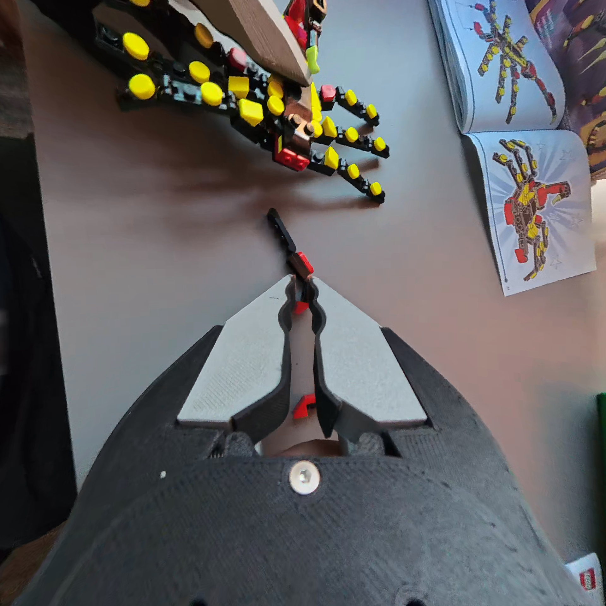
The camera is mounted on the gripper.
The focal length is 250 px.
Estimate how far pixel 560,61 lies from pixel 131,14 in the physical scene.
Around 31.4 cm, point to point.
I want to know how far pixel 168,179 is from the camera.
14.9 cm, roughly.
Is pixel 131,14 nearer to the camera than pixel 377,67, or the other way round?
The closer one is pixel 131,14.
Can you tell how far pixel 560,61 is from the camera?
That's 21.1 cm.
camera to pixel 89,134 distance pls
It's about 14.1 cm away.
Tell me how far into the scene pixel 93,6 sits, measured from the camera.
About 11.8 cm from the camera.
